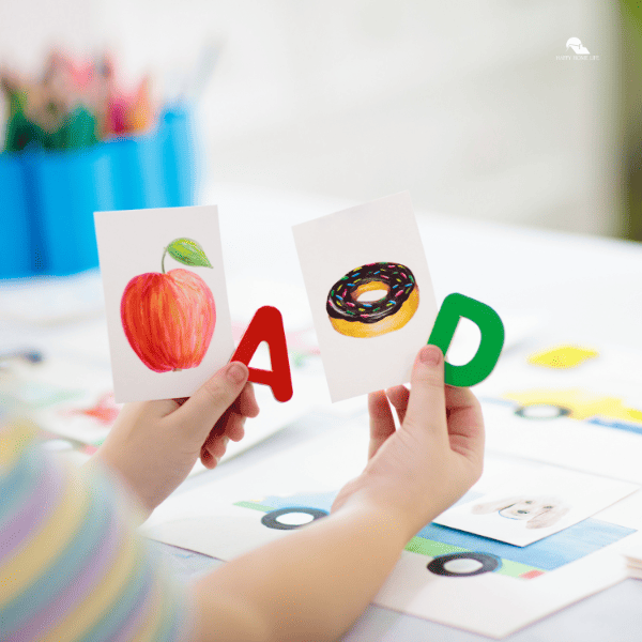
Could you check if the flashcard with donut near column 366, row 292 is closer to the camera than 31 centimetres? Yes or no?
No.

Calculate the distance from the flashcard with apple near column 163, row 300 to the point at column 269, row 452. In cm, please.
About 12.1 centimetres.

depth of the flashcard with apple near column 163, row 300
In cm, please.
About 71.0 centimetres.

Give the 3D distance separating the foam letter near column 277, row 352 and the green letter d near column 486, row 342. In cm, please.
About 11.5 centimetres.

